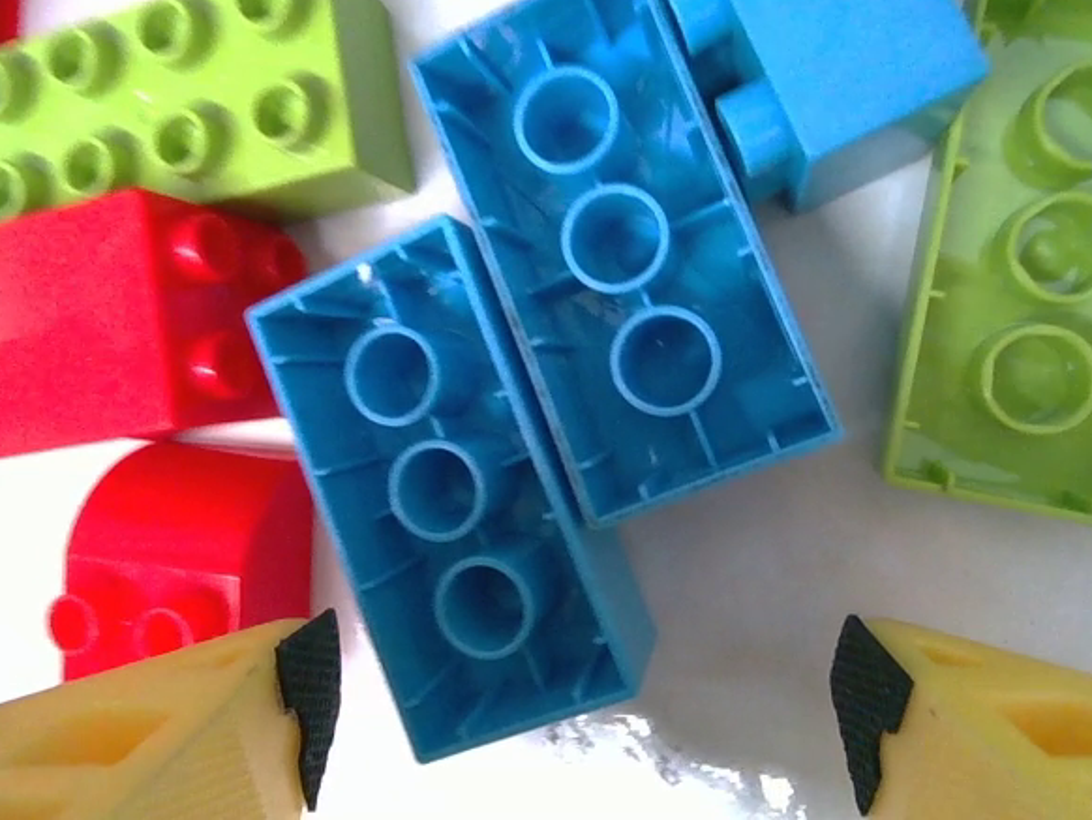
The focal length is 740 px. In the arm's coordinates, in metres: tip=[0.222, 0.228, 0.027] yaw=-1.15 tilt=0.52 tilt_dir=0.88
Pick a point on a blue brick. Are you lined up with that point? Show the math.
Blue brick: pixel (835, 55)
Where the gripper would land: (586, 654)
Gap right in the picture ≈ 0.031 m
Gap up in the picture ≈ 0.068 m
Picture right, in the arm's axes = (cos(yaw), sin(yaw)) = (cos(-1.15), sin(-1.15)) = (0.408, -0.913)
Picture up, in the arm's axes = (-sin(yaw), cos(yaw)) = (0.913, 0.408)
Move = gap right × picture right + gap up × picture up = 0.031 × (0.408, -0.913) + 0.068 × (0.913, 0.408) = (0.075, -0.001) m
Goal = tip + move = (0.222, 0.228) + (0.075, -0.001) = (0.297, 0.227) m
Distance to move = √(0.075² + (-0.001)²) = 0.075 m
Lined up (within 0.02 m)? 0.075 ≥ 0.02, so no
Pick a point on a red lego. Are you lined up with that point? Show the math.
Red lego: pixel (190, 548)
Where the gripper would land: (586, 654)
Gap right in the picture ≈ -0.060 m
Gap up in the picture ≈ 0.011 m
Picture right, in the arm's axes = (cos(yaw), sin(yaw)) = (cos(-1.15), sin(-1.15)) = (0.408, -0.913)
Picture up, in the arm's axes = (-sin(yaw), cos(yaw)) = (0.913, 0.408)
Move = gap right × picture right + gap up × picture up = -0.060 × (0.408, -0.913) + 0.011 × (0.913, 0.408) = (-0.014, 0.059) m
Goal = tip + move = (0.222, 0.228) + (-0.014, 0.059) = (0.208, 0.287) m
Distance to move = √((-0.014)² + 0.059²) = 0.061 m
Lined up (within 0.02 m)? 0.061 ≥ 0.02, so no
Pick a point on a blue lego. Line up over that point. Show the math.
Blue lego: pixel (501, 608)
Where the gripper would land: (586, 654)
Gap right in the picture ≈ -0.014 m
Gap up in the picture ≈ 0.003 m
Picture right, in the arm's axes = (cos(yaw), sin(yaw)) = (cos(-1.15), sin(-1.15)) = (0.408, -0.913)
Picture up, in the arm's axes = (-sin(yaw), cos(yaw)) = (0.913, 0.408)
Move = gap right × picture right + gap up × picture up = -0.014 × (0.408, -0.913) + 0.003 × (0.913, 0.408) = (-0.003, 0.014) m
Goal = tip + move = (0.222, 0.228) + (-0.003, 0.014) = (0.219, 0.242) m
Distance to move = √((-0.003)² + 0.014²) = 0.014 m
Already lined up (within 0.02 m)? 0.014 < 0.02, so yes
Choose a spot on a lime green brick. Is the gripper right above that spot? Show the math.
Lime green brick: pixel (244, 89)
Where the gripper would land: (586, 654)
Gap right in the picture ≈ -0.048 m
Gap up in the picture ≈ 0.076 m
Picture right, in the arm's axes = (cos(yaw), sin(yaw)) = (cos(-1.15), sin(-1.15)) = (0.408, -0.913)
Picture up, in the arm's axes = (-sin(yaw), cos(yaw)) = (0.913, 0.408)
Move = gap right × picture right + gap up × picture up = -0.048 × (0.408, -0.913) + 0.076 × (0.913, 0.408) = (0.050, 0.075) m
Goal = tip + move = (0.222, 0.228) + (0.050, 0.075) = (0.272, 0.303) m
Distance to move = √(0.050² + 0.075²) = 0.090 m
Lined up (within 0.02 m)? 0.090 ≥ 0.02, so no
